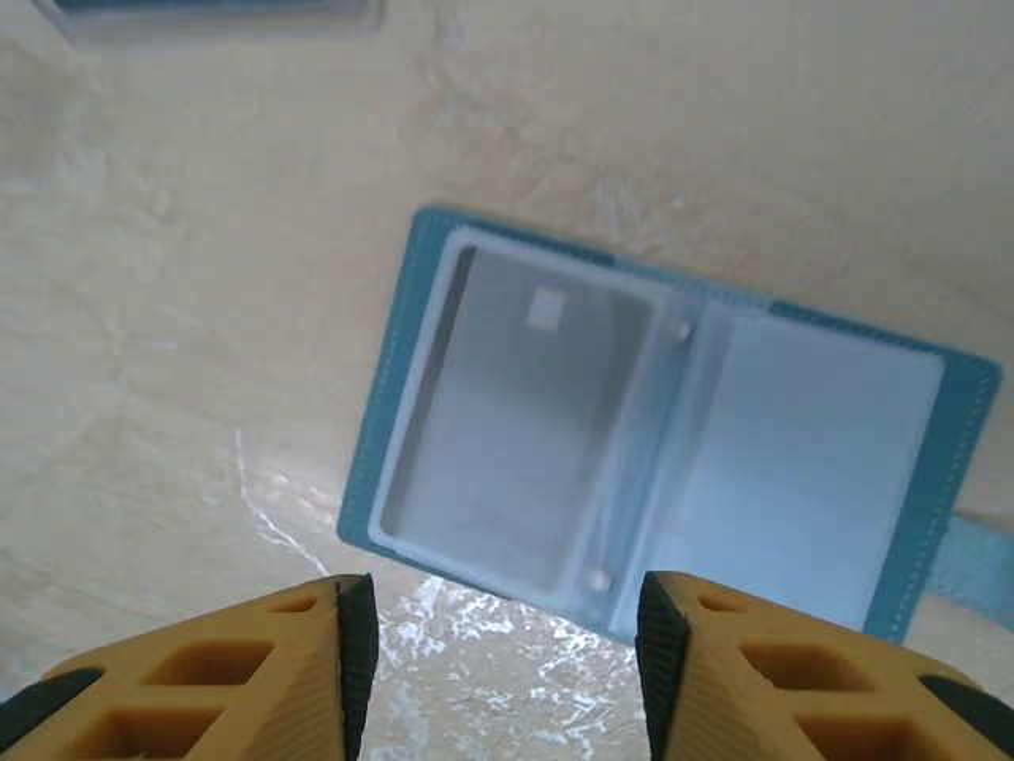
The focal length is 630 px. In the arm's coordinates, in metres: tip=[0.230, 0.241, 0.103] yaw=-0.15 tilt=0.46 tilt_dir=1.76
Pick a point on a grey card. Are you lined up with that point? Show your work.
Grey card: at (507, 413)
Where the gripper would land: (556, 487)
Error right in the image ≈ -0.013 m
Error up in the image ≈ 0.020 m
Image right, in the arm's axes = (cos(yaw), sin(yaw)) = (cos(-0.15), sin(-0.15)) = (0.989, -0.149)
Image up, in the arm's axes = (-sin(yaw), cos(yaw)) = (0.149, 0.989)
Move = error right × image right + error up × image up = -0.013 × (0.989, -0.149) + 0.020 × (0.149, 0.989) = (-0.010, 0.022) m
Target = tip + move = (0.230, 0.241) + (-0.010, 0.022) = (0.220, 0.263) m
Distance to move = √((-0.010)² + 0.022²) = 0.024 m
Lined up (within 0.02 m)? 0.024 ≥ 0.02, so no
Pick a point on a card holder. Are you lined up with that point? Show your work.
Card holder: at (792, 428)
Where the gripper would land: (556, 487)
Error right in the image ≈ 0.062 m
Error up in the image ≈ 0.017 m
Image right, in the arm's axes = (cos(yaw), sin(yaw)) = (cos(-0.15), sin(-0.15)) = (0.989, -0.149)
Image up, in the arm's axes = (-sin(yaw), cos(yaw)) = (0.149, 0.989)
Move = error right × image right + error up × image up = 0.062 × (0.989, -0.149) + 0.017 × (0.149, 0.989) = (0.064, 0.008) m
Target = tip + move = (0.230, 0.241) + (0.064, 0.008) = (0.294, 0.249) m
Distance to move = √(0.064² + 0.008²) = 0.064 m
Lined up (within 0.02 m)? 0.064 ≥ 0.02, so no
